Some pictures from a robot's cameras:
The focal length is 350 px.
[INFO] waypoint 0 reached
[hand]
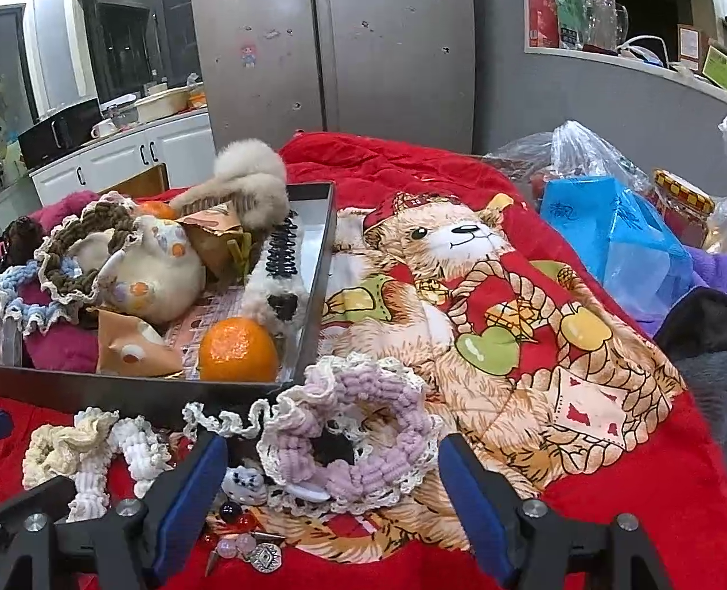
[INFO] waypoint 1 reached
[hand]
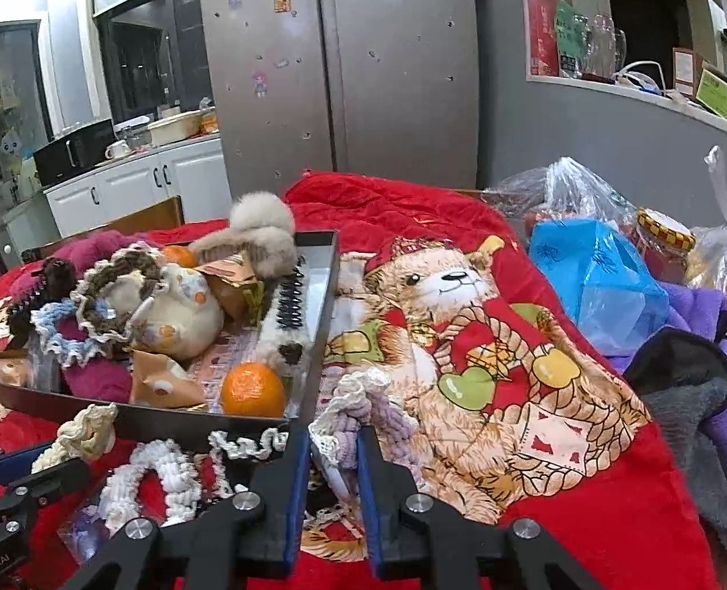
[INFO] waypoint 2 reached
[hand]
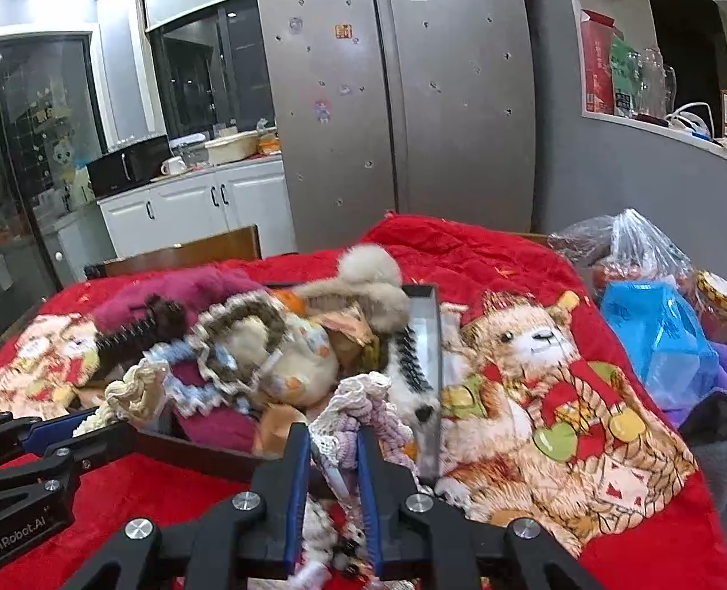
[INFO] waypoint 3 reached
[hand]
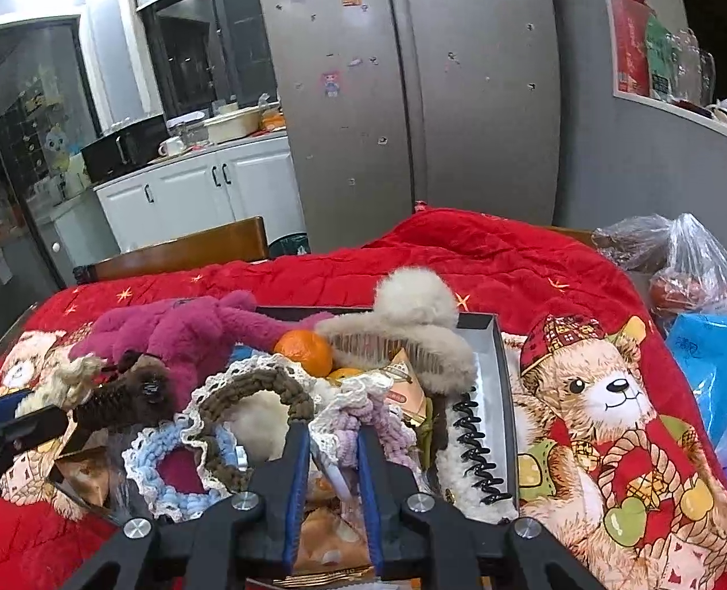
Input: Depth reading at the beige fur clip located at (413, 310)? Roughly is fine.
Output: 0.22 m.
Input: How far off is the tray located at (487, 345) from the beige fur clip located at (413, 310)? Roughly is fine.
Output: 0.08 m.
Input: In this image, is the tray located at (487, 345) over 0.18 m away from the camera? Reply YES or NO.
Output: YES.
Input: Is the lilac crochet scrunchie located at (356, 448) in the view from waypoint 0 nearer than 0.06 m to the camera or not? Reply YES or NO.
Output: NO.
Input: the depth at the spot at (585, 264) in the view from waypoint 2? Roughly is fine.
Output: 0.51 m.
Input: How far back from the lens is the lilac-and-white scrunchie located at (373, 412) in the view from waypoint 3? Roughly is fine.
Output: 0.13 m.
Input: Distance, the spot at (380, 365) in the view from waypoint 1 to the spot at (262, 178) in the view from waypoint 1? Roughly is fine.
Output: 1.11 m.
